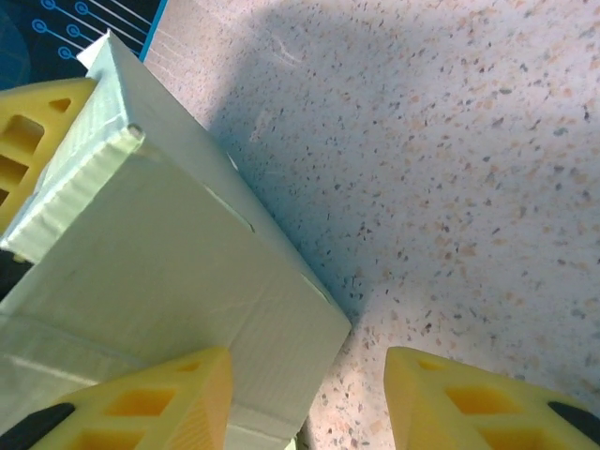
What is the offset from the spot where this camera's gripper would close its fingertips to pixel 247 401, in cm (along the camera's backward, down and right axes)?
(-1.6, 1.7, -1.7)

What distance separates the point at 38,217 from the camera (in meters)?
0.069

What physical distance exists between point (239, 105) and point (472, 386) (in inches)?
9.80

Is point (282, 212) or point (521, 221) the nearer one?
point (521, 221)

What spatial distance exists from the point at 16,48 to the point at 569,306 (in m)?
0.716

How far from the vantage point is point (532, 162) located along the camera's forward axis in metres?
0.113

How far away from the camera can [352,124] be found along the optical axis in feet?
0.580

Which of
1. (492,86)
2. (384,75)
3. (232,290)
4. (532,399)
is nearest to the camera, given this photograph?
(532,399)

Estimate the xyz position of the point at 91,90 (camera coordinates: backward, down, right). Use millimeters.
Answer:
(-126, -48, -73)

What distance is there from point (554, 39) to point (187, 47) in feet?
1.266

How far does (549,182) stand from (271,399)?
0.108 m

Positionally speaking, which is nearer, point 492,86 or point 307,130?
point 492,86

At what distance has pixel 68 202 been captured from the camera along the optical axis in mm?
70

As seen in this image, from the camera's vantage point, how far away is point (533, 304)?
102 millimetres

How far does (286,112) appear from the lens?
0.222 metres

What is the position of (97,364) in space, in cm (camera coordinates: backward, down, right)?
(-8.0, 3.0, -4.5)

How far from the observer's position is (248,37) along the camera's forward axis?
294 millimetres

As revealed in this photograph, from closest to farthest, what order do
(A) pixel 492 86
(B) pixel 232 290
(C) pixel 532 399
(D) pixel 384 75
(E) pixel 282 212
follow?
(C) pixel 532 399, (B) pixel 232 290, (A) pixel 492 86, (D) pixel 384 75, (E) pixel 282 212

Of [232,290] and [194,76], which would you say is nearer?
[232,290]

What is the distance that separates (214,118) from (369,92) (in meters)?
0.164

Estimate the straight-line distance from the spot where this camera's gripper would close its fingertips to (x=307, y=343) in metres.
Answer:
0.030

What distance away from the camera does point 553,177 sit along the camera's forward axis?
107 millimetres

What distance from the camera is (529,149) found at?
11.5 centimetres

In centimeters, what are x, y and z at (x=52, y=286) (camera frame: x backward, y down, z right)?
(-6.9, 1.1, -4.7)

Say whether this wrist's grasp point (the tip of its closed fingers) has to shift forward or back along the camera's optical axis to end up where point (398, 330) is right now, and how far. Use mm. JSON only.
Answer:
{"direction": "forward", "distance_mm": 37}

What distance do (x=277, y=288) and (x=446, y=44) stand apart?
12.2 centimetres

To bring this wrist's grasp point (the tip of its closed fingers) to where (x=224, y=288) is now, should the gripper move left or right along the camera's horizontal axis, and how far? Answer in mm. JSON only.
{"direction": "left", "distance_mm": 21}
